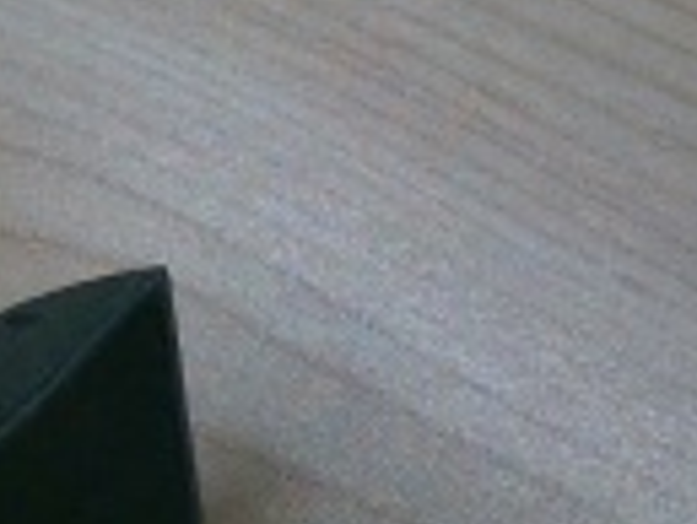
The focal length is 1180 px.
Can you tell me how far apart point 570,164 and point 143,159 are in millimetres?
41

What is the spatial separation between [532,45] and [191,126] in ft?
0.11

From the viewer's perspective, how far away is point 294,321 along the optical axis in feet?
0.36

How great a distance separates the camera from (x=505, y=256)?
107mm

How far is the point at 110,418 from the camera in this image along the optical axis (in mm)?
81

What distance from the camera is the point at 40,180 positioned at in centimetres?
12.2

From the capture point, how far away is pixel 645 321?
10.1 centimetres

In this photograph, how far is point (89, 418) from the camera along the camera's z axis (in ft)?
0.26

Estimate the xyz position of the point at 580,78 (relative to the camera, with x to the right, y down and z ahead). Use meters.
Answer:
(0.023, -0.018, 0.113)

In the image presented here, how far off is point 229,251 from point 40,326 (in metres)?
0.03

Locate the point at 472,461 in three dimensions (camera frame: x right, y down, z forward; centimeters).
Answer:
(1.1, 1.7, 10.0)

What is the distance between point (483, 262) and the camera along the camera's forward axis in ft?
0.35

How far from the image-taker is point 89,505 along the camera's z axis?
78mm

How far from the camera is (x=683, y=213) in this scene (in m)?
0.10

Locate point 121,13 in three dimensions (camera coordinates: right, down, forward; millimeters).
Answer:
(-22, -25, 129)
